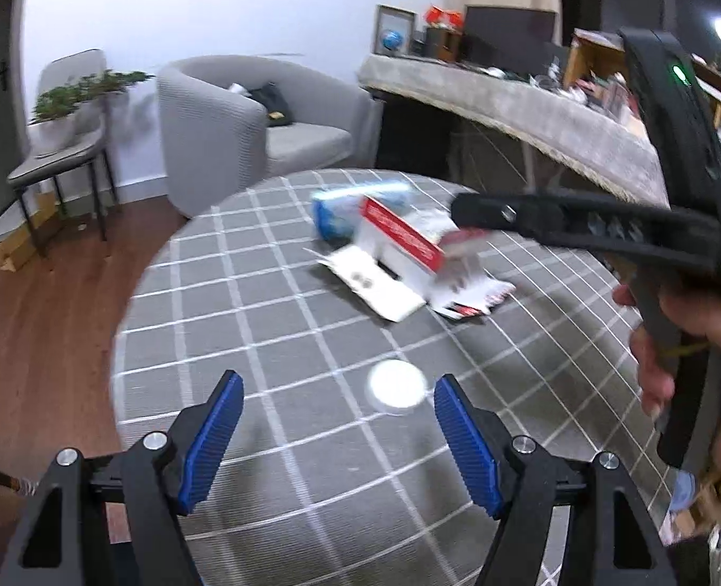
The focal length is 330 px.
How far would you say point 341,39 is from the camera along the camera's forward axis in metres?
1.269

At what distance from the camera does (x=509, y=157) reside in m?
1.336

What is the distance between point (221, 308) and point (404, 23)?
73.15 inches

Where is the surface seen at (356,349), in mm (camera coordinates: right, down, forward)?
(-2, 33, 191)

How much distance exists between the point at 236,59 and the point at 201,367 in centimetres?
142.8

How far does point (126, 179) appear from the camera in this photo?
1.232 m

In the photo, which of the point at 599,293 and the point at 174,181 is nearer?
the point at 599,293

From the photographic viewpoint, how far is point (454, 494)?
0.130 metres

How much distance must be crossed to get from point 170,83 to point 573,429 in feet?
3.843

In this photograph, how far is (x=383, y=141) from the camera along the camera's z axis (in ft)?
4.883

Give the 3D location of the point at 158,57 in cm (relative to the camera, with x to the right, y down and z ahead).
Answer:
(-86.4, -104.3, 94.1)

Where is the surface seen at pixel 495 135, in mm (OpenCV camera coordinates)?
(679, -769, 1376)

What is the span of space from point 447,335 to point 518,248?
171mm

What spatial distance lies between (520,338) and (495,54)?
162.0 centimetres

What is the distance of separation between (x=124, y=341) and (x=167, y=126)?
101.5 centimetres

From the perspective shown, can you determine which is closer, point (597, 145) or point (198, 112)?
point (597, 145)

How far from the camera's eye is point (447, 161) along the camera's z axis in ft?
5.615

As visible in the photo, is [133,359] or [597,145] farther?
[597,145]

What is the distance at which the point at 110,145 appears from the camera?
42.60 inches

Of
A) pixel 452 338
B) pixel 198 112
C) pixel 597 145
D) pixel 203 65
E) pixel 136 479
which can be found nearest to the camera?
pixel 136 479

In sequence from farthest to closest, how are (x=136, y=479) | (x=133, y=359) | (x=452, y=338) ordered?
1. (x=452, y=338)
2. (x=133, y=359)
3. (x=136, y=479)

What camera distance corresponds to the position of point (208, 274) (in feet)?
0.716

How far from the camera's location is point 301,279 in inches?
9.09
